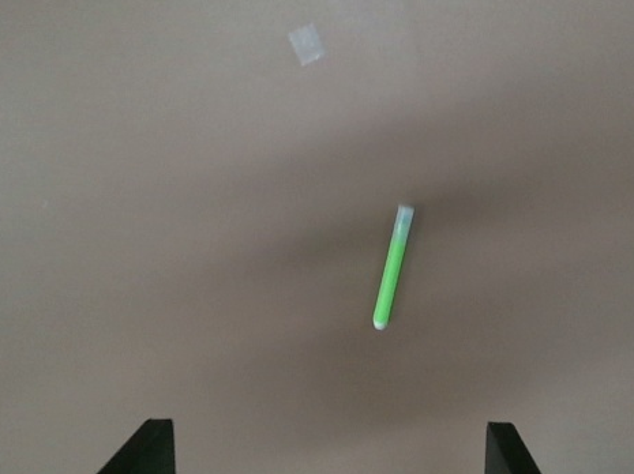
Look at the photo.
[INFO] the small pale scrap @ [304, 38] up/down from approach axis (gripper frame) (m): up by 0.209
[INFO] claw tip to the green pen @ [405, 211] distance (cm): 36.5
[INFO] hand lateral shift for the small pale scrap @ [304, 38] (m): left by 0.045
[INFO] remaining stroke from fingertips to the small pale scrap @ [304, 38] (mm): 325
